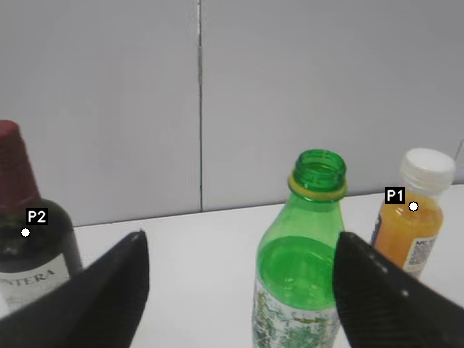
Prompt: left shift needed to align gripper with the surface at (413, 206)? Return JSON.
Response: {"value": false}

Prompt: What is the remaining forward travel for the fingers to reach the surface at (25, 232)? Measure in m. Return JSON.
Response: {"value_m": 0.131}

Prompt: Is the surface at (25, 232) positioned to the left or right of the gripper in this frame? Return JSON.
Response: {"value": "left"}

